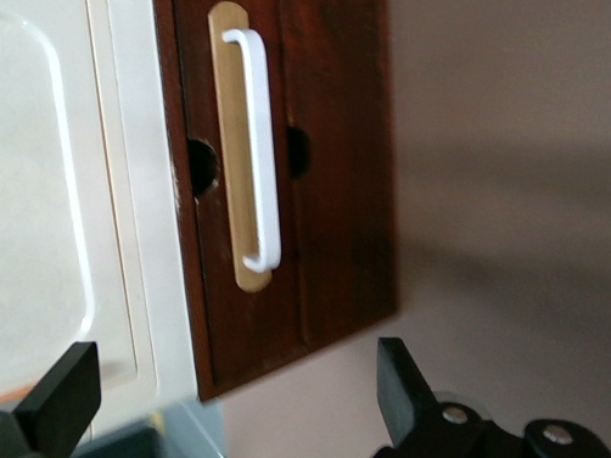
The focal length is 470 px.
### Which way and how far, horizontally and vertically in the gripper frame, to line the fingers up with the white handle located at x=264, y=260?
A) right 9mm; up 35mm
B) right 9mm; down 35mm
B

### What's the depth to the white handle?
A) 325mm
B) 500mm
A

